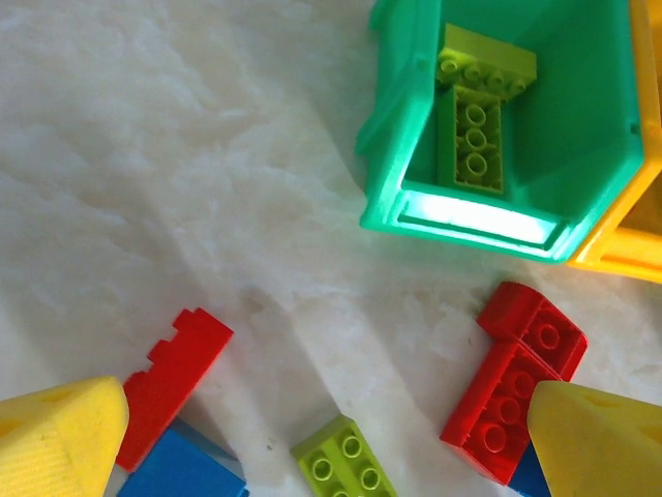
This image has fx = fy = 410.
Question: How far do I shift left or right to line up with the loose yellow-green brick at [347, 467] (centimetres)?
Answer: 0.9 centimetres to the right

Question: If you want to line up with the blue brick at [187, 471], is it a left or a right move?
Answer: left

Question: How much more forward travel do the fingers need to be level with the loose yellow-green brick at [347, 467] (centimetres)?
Answer: 5.1 centimetres

Question: How far ahead along the tool axis is the blue brick at [187, 471] from the TCP (centimetres)?
Answer: 3.3 centimetres

